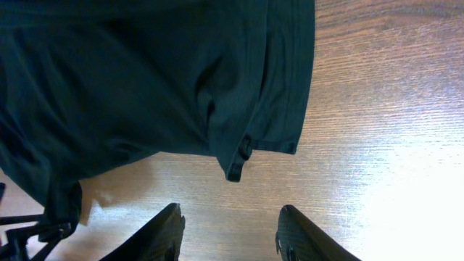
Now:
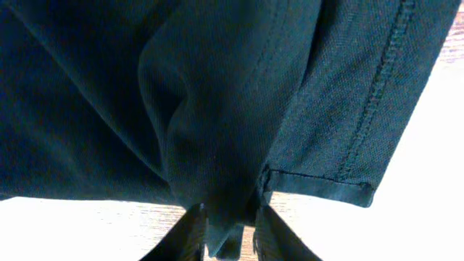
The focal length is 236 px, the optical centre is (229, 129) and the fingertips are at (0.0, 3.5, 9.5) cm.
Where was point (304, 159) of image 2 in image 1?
[265, 134]
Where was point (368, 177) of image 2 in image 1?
[293, 140]
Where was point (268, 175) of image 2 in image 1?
[250, 140]
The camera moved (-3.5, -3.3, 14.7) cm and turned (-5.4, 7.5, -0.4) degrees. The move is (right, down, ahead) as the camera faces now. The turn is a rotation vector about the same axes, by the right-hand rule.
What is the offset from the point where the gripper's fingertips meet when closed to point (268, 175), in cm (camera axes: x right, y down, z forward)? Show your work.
Match in image 1: (250, 140)
Lens distortion: small
Corrected for the turn = (250, 140) rotated by (5.4, -7.5, 0.4) degrees = (219, 118)
Parallax in y = 118 - 175 = -57 px
Pixels from centre = 118 - 129 = -11 px
Depth = (focal length × move down - pixels from centre × move ahead) / parallax = (236 × (-3.3) - (-11) × 14.7) / (-57) = (-778.8 - (-161.7)) / (-57) = -617.1 / (-57) = 10.8 cm
Right of the camera = (x - centre x) × depth / focal length = (268 - 229) × 10.8 / 236 = 1.8 cm
Down from the camera = (y - centre y) × depth / focal length = (175 - 129) × 10.8 / 236 = 2.1 cm
Offset = (right, down, depth) - fingertips = (1.8, 2.1, 10.8) - (0.0, 3.5, 9.5) = (1.8, -1.4, 1.3) cm
Between the fingers? no
